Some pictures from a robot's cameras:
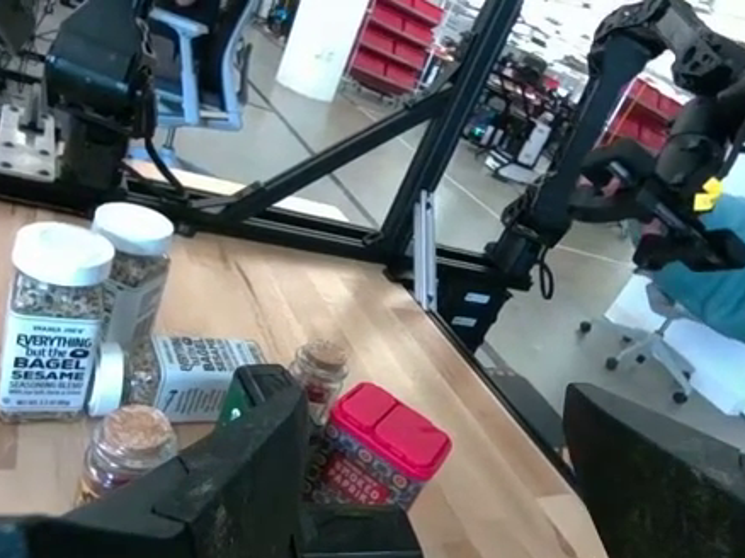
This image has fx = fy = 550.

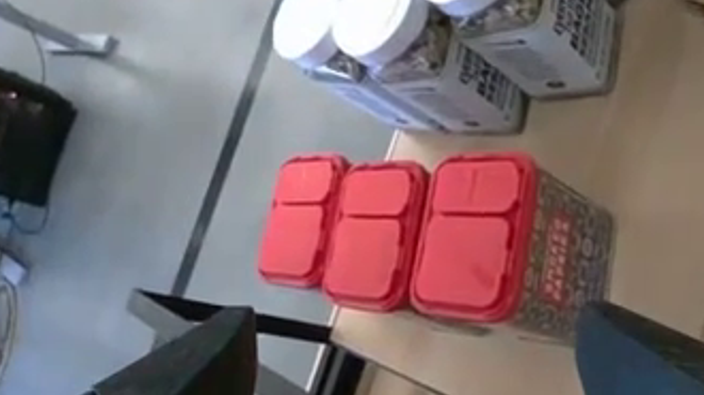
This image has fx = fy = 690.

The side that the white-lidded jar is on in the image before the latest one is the left.
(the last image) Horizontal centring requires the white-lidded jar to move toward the left.
